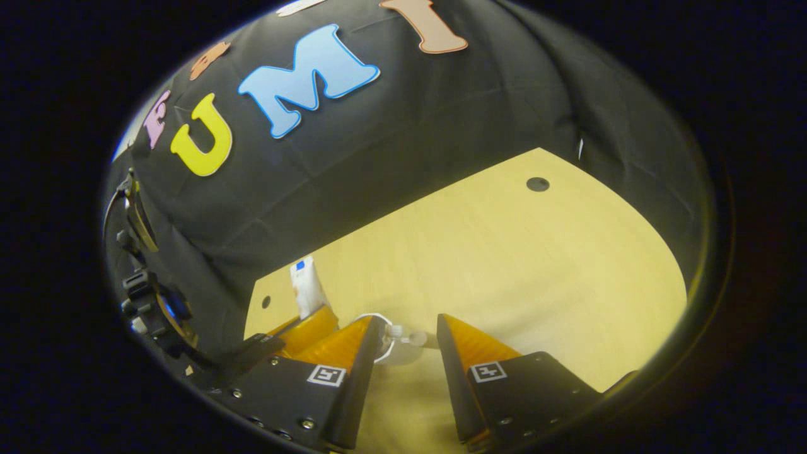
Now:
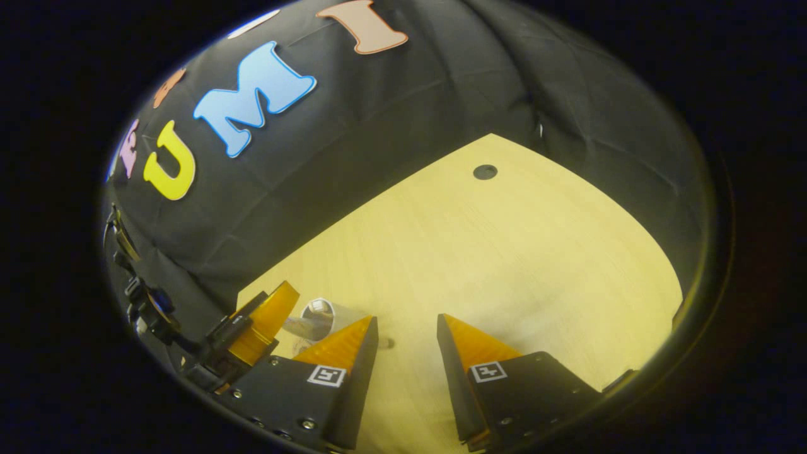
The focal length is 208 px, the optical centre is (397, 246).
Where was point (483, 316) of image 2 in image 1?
[538, 320]
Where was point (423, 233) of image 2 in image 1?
[479, 236]
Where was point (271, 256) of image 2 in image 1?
[299, 246]
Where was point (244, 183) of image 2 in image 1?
[285, 166]
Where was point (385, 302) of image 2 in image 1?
[437, 303]
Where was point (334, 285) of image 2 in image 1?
[376, 281]
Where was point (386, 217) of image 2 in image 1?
[437, 217]
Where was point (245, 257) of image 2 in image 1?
[270, 244]
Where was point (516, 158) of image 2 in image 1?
[565, 174]
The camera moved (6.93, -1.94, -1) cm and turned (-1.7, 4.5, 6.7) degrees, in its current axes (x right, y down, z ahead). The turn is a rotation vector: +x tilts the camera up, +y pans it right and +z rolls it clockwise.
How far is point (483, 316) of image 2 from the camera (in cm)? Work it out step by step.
In image 1: (538, 320)
Lens distortion: too large to triangulate
Estimated depth ≈ 24.2 cm
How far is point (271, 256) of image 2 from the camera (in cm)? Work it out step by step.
In image 1: (299, 246)
Lens distortion: too large to triangulate
Estimated depth ≈ 73.2 cm
